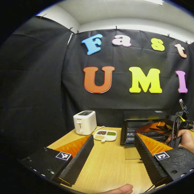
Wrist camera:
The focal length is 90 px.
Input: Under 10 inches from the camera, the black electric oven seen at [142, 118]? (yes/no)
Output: no
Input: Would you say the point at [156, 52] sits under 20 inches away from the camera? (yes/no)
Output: no
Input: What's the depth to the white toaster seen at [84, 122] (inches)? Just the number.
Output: 20.7
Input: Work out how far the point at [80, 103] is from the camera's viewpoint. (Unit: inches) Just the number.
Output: 31.6
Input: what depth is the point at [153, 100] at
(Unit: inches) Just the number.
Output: 25.3
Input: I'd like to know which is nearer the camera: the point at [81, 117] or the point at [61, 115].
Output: point at [81, 117]
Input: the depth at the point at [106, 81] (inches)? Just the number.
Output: 29.7
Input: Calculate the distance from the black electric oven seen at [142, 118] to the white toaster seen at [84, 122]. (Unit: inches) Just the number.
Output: 13.6
